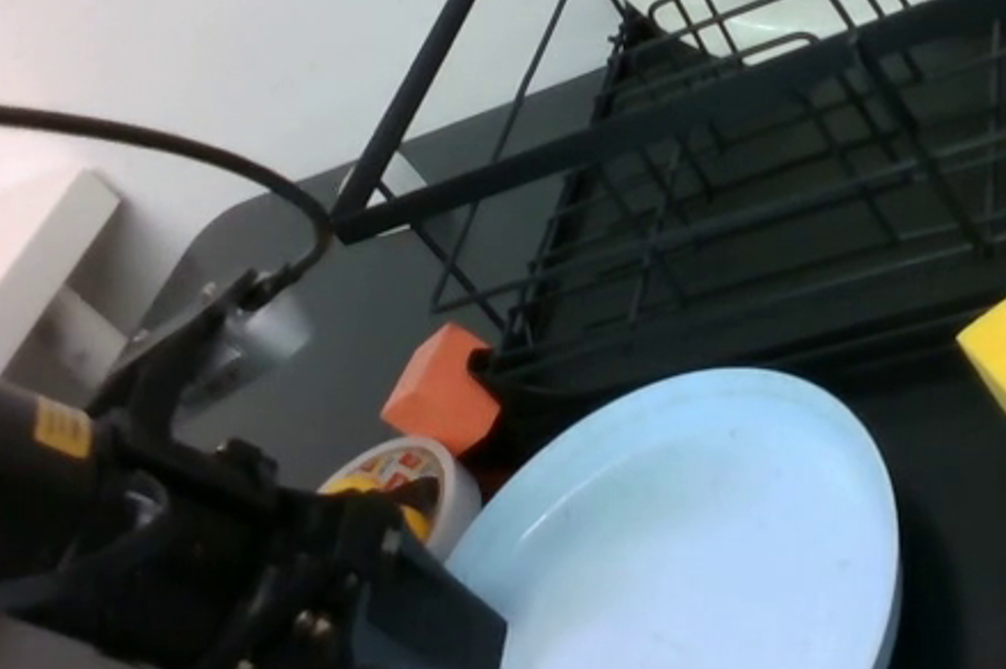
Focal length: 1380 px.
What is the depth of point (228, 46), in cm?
88.1
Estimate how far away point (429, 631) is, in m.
0.460
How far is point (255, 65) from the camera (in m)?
0.888
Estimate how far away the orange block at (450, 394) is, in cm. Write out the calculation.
True size: about 4.5 cm
Endpoints: (427, 436), (480, 340)
Size in the image = sqrt((480 - 427)^2 + (436 - 340)^2) = 110 px
Distance from the camera = focal length * true size / size in the image = 1380 * 4.5 / 110 = 56.5 cm
